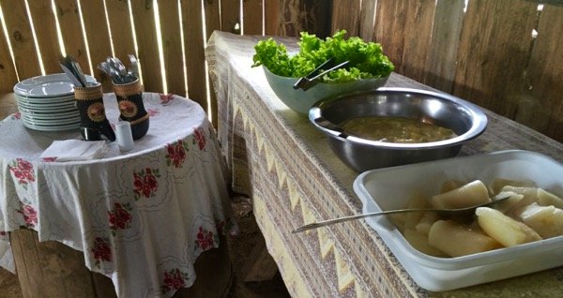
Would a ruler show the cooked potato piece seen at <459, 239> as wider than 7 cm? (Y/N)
N
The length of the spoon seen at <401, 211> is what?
around 31.1 cm
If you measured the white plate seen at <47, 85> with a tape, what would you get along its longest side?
around 23.5 cm
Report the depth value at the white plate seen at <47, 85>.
around 174.1 cm
